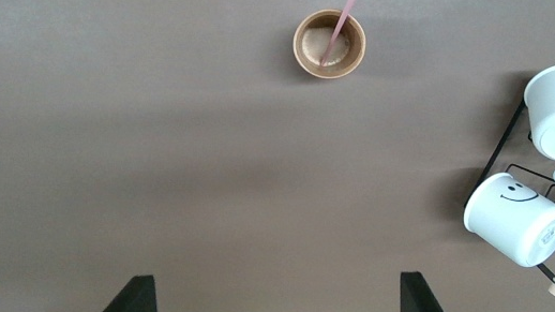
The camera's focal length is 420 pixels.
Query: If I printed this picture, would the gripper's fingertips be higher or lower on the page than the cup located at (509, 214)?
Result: The gripper's fingertips are lower in the picture.
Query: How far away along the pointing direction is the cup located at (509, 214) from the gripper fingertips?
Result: About 32.3 cm.
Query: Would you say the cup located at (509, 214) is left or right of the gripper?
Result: Going by the photo, right.
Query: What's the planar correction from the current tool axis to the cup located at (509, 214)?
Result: It's 25.6 cm right and 8.3 cm down.
